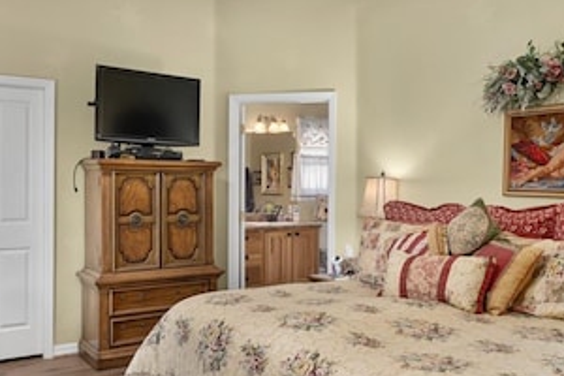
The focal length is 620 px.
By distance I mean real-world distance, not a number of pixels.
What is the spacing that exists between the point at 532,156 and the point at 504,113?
1.09 feet

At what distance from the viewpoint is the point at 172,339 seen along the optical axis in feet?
9.66

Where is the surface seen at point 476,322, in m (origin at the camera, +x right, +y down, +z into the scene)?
(0.85, 0.59, 2.73)

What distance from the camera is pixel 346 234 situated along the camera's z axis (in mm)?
4979

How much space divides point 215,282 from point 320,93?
1.77 m

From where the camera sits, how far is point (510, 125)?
3.86 meters

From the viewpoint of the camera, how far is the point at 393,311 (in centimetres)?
289

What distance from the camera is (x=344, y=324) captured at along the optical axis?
259cm

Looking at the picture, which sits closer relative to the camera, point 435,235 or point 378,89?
point 435,235

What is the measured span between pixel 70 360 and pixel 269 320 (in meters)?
2.61

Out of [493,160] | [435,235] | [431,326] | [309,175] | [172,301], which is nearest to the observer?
[431,326]

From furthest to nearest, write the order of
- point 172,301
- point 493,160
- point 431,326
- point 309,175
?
1. point 309,175
2. point 172,301
3. point 493,160
4. point 431,326

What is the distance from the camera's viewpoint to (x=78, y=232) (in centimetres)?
479

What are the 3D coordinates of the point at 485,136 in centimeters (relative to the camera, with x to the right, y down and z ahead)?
(132, -34, 403)

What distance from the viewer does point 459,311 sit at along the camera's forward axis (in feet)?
9.64

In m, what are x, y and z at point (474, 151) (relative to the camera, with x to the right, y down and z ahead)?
(1.27, -0.24, 4.11)

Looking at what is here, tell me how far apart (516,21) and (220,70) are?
8.18ft

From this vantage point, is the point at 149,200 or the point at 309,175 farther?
the point at 309,175

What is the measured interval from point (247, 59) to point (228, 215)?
1.35 metres

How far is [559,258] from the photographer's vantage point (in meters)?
2.96

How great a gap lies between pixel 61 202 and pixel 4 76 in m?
1.01

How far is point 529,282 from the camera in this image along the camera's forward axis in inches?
118
